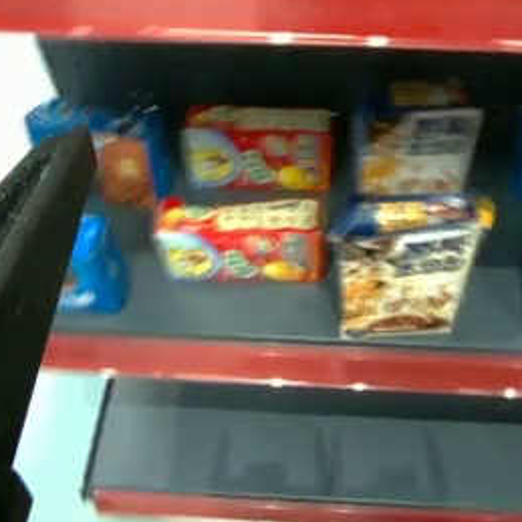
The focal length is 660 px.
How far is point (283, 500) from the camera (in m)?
0.825
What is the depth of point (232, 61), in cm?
68.3
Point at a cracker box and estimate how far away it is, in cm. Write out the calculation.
Location: (250, 146)
Edges: (184, 145), (331, 150)
Size in pixels = √((331 − 184)² + (150 − 145)²) = 147 px
True size ≈ 14.7 cm
Depth = focal length × true size ÷ size in pixels = 660 × 14.7 ÷ 147 = 66.0 cm
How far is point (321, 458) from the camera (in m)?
0.857
